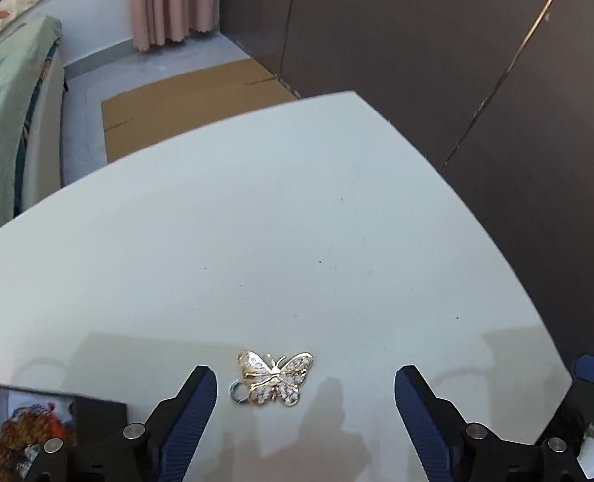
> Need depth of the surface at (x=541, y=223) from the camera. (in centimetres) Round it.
About 44 centimetres.
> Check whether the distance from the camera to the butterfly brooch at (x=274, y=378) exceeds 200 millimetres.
No.
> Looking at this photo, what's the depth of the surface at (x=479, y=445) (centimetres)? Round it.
I'd estimate 6 centimetres.
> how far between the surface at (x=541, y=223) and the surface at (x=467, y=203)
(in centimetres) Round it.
Straight line: 18 centimetres.
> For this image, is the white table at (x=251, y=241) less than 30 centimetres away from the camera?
Yes.
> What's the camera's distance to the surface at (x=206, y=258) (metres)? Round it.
It's 0.18 metres away.
